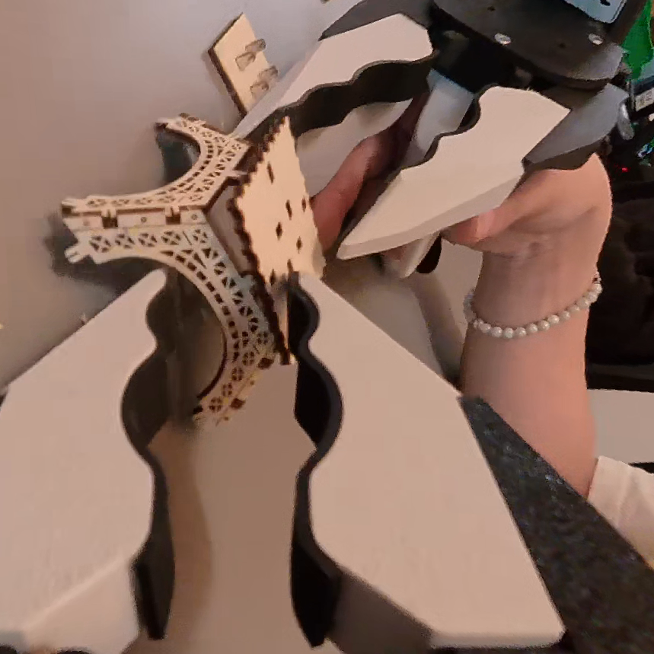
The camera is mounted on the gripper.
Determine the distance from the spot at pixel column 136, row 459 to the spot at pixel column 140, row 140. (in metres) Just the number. 0.115
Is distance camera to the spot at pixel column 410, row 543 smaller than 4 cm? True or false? false
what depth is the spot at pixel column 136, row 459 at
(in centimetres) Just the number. 8.0
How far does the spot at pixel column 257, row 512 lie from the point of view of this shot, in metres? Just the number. 0.189
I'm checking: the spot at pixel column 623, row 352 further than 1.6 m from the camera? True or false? false
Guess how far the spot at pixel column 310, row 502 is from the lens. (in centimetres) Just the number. 7.7
